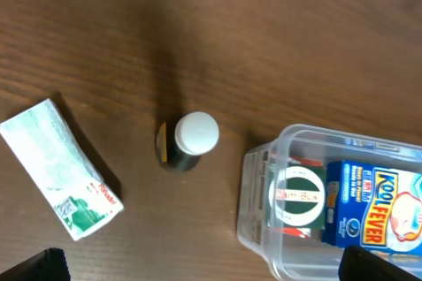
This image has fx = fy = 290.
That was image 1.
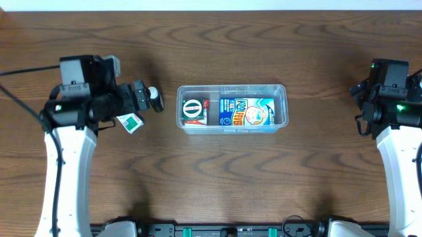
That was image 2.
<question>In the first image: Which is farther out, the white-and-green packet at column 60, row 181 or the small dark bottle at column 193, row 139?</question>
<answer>the white-and-green packet</answer>
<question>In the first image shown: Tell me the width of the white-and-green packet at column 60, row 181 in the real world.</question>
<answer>4.7 centimeters</answer>
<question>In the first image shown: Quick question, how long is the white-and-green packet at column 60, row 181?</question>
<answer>12.0 centimeters</answer>
